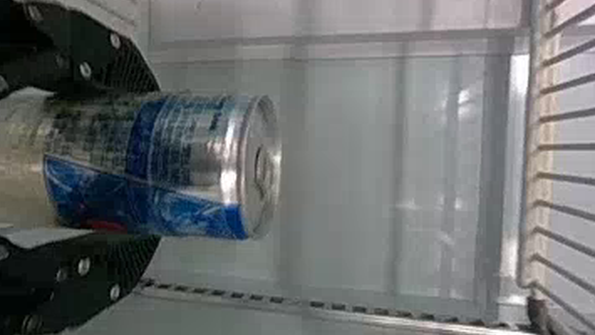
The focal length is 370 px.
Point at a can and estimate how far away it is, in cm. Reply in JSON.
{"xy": [155, 163], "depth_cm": 11.5}
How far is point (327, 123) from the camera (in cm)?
26.9
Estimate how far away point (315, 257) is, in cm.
27.7
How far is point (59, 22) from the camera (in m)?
0.12
